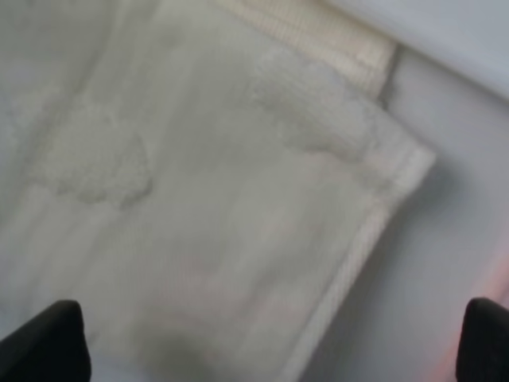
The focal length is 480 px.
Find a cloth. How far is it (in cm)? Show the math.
Position in the image: (211, 187)
Edges: (9, 191), (411, 191)
Size in the image = 411 − 9 = 402 px
Real size ≈ 12.9 cm
Depth = focal length × real size / size in the image = 480 × 12.9 / 402 = 15.4 cm
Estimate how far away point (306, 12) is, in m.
0.149
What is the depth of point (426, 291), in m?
0.159
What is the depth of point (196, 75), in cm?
15.1
